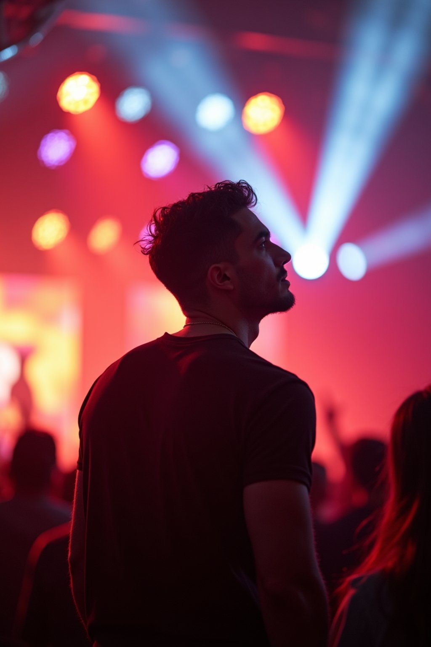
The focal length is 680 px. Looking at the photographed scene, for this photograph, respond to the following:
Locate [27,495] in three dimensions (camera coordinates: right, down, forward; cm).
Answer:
(-73, 67, 266)

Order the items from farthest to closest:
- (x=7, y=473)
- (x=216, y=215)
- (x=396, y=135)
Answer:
(x=396, y=135) → (x=7, y=473) → (x=216, y=215)

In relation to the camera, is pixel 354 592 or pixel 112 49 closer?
pixel 354 592

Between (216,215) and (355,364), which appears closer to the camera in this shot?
(216,215)

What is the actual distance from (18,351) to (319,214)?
3.79 m

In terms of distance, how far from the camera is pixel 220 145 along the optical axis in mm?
7910

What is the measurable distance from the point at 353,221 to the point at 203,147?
212cm

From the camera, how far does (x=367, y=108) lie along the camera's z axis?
7.62m

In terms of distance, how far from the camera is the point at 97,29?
6.94 meters

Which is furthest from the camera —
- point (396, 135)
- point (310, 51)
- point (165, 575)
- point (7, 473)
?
point (396, 135)

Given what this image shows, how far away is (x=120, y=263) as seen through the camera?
791 centimetres

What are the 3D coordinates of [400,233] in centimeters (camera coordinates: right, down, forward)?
(238, -116, 876)

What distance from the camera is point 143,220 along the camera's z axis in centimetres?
795

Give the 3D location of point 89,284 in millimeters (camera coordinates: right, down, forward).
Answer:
(-1442, -439, 7762)

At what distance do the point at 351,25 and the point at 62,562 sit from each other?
5.89 m

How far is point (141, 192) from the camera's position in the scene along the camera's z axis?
26.0 feet

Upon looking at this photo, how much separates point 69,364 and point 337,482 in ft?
10.4

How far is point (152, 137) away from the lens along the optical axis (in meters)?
7.88

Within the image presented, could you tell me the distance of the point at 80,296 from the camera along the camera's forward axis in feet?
25.2

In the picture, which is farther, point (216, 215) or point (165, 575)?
point (216, 215)

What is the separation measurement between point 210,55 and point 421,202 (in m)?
3.23

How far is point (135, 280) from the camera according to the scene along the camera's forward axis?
312 inches

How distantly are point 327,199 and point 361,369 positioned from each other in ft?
7.14
